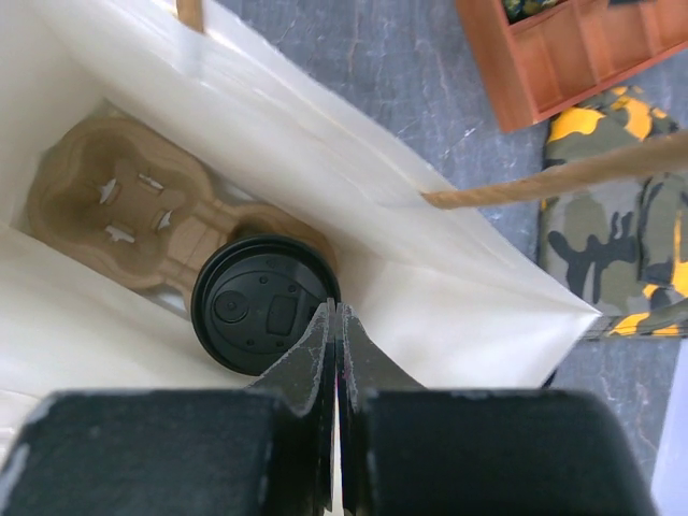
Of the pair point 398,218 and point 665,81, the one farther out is point 665,81.
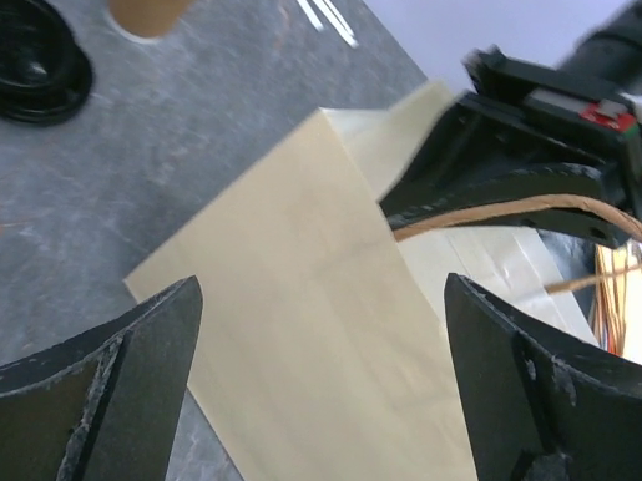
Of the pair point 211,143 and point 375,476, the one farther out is point 211,143.
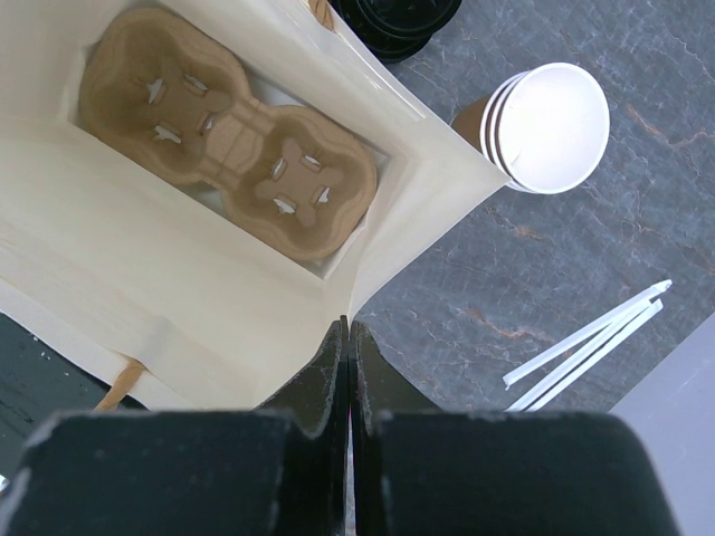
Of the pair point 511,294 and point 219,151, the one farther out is point 511,294.
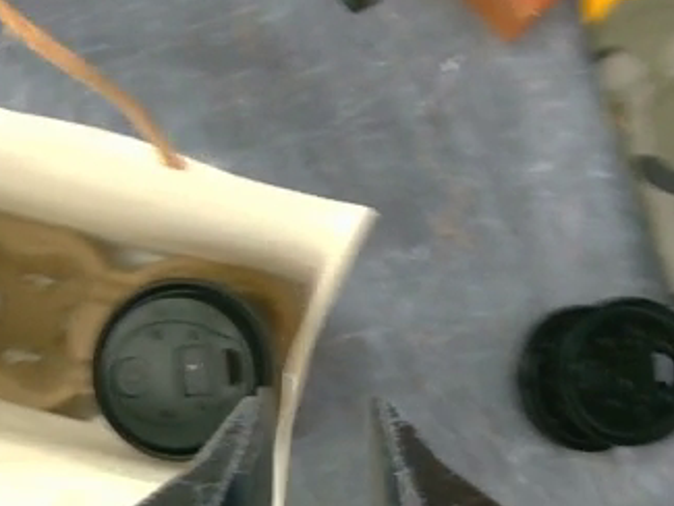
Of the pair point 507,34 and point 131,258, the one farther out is point 507,34.
